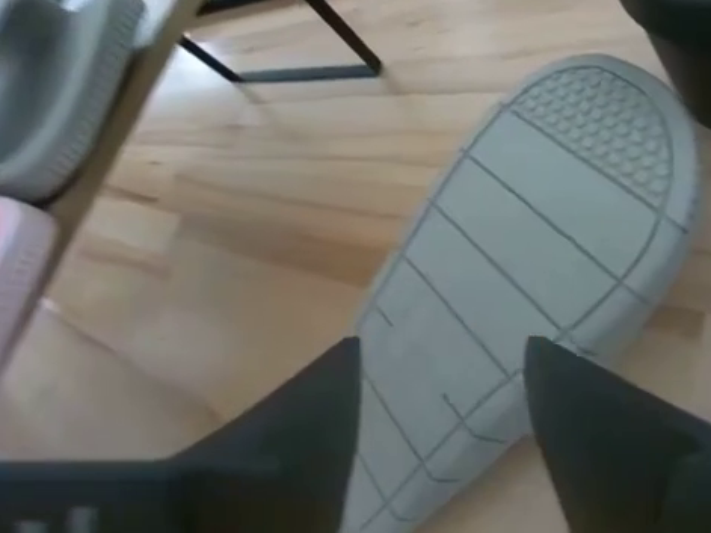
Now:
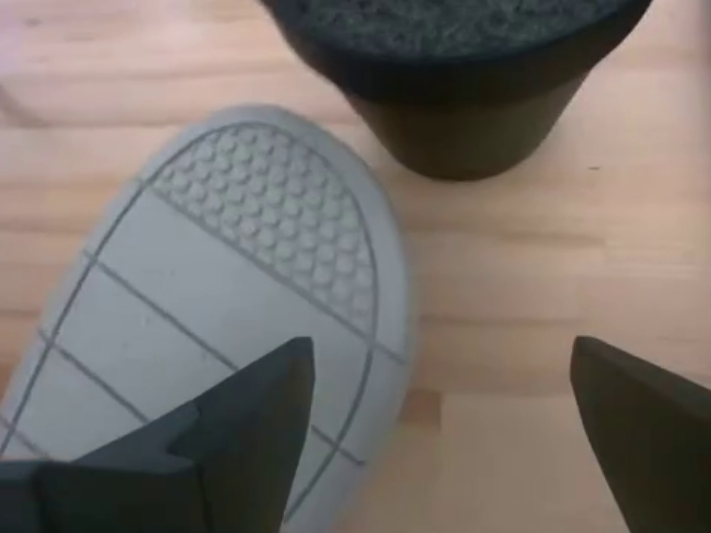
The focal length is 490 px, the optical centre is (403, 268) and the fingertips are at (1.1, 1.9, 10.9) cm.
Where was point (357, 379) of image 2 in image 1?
[645, 238]
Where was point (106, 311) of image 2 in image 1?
[472, 187]
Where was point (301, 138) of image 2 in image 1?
[621, 74]
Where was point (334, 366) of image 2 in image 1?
[628, 226]
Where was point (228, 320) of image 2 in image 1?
[554, 195]
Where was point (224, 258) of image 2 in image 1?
[556, 155]
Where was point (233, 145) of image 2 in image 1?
[570, 81]
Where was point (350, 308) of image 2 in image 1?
[647, 190]
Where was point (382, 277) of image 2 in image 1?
[676, 169]
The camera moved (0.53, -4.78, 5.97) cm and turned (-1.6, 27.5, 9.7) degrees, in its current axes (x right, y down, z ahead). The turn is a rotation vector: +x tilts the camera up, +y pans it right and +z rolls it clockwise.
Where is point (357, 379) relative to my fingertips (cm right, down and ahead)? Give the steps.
Match in image 1: (645, 238)
Lens distortion: small
With the camera's turn undone = (645, 238) rotated by (1.6, -27.5, -9.7) degrees = (385, 210)
Disparity in y = 210 - 379 = -169 px
Pixels from centre = 210 - 268 = -58 px
Depth = (focal length * move down - pixels from centre * move ahead) / disparity = (490 * (-4.78) - (-58) * 5.97) / (-169) = (-2342.2 - (-346.26)) / (-169) = -1995.94 / (-169) = 11.8 cm
Right of the camera = (x - centre x) * depth / focal length = (357 - 403) * 11.8 / 490 = -1.1 cm
Down from the camera = (y - centre y) * depth / focal length = (379 - 268) * 11.8 / 490 = 2.7 cm
Offset = (right, down, depth) - fingertips = (-1.1, 2.7, 11.8) - (1.1, 1.9, 10.9) = (-2.2, 0.8, 0.9) cm
Would the fingertips close on that exact spot? maybe
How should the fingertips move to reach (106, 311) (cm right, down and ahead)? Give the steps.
Match in image 1: (472, 187)
Lens distortion: small
With the camera's turn undone = (472, 187) rotated by (1.6, -27.5, -9.7) degrees = (213, 178)
Disparity in y = 178 - 311 = -133 px
Pixels from centre = 178 - 268 = -90 px
Depth = (focal length * move down - pixels from centre * move ahead) / disparity = (490 * (-4.78) - (-90) * 5.97) / (-133) = (-2342.2 - (-537.3)) / (-133) = -1804.9 / (-133) = 13.6 cm
Right of the camera = (x - centre x) * depth / focal length = (106 - 403) * 13.6 / 490 = -8.2 cm
Down from the camera = (y - centre y) * depth / focal length = (311 - 268) * 13.6 / 490 = 1.2 cm
Offset = (right, down, depth) - fingertips = (-8.2, 1.2, 13.6) - (1.1, 1.9, 10.9) = (-9.3, -0.7, 2.7) cm
Would the fingertips close on that exact spot? no
